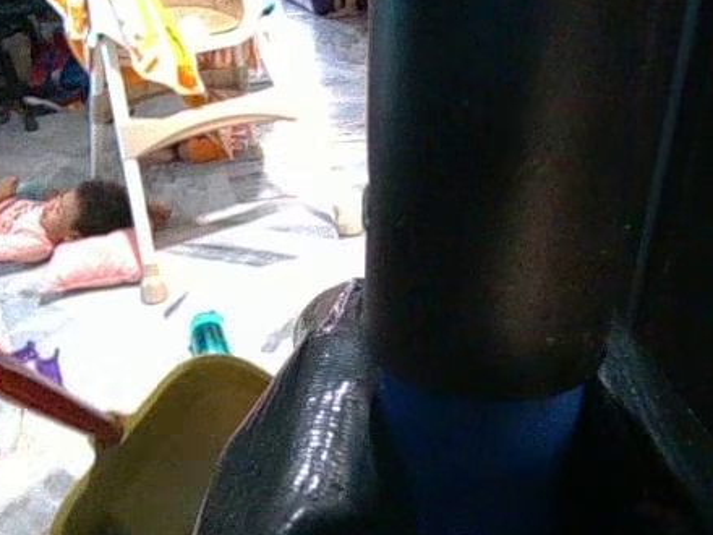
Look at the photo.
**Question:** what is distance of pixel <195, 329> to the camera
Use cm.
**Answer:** Its depth is about 136.4 centimetres.

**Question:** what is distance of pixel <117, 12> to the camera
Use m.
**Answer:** 1.467 metres.

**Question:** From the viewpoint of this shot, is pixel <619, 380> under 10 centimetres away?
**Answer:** yes

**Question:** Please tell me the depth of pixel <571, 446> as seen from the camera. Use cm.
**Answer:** I'd estimate 6.4 centimetres.

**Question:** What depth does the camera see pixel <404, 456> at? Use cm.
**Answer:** Approximately 6.4 centimetres.

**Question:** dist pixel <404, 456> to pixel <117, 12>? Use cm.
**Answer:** The distance is about 160.6 centimetres.

